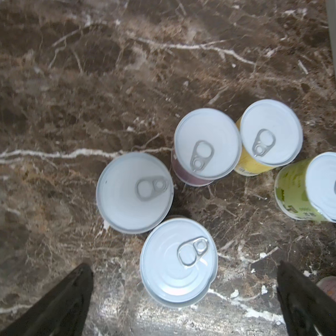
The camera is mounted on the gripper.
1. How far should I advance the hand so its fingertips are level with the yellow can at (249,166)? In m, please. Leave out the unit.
0.143
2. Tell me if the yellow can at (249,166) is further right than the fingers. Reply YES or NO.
YES
